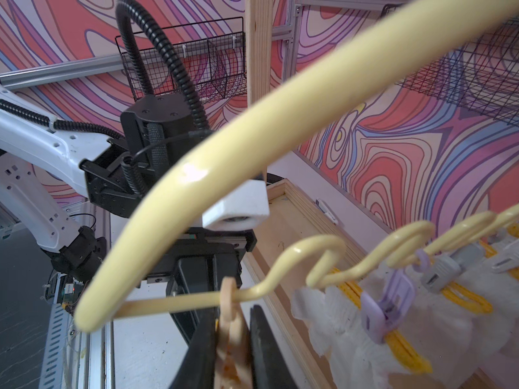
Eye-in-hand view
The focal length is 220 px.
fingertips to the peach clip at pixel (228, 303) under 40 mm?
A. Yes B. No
A
